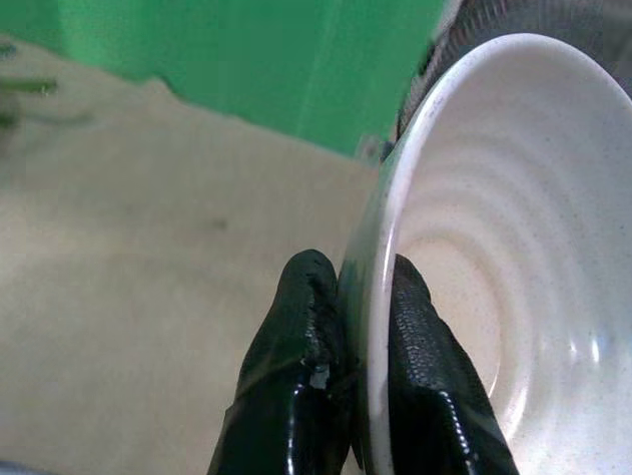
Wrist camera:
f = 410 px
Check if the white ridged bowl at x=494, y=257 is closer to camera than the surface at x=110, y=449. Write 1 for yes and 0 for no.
1
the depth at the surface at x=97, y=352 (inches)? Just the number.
8.1
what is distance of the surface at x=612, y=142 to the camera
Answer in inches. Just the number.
5.0
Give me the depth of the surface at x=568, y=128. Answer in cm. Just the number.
12.9
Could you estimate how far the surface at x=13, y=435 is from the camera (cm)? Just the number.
17.2
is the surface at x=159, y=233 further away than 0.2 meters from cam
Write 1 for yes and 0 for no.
1
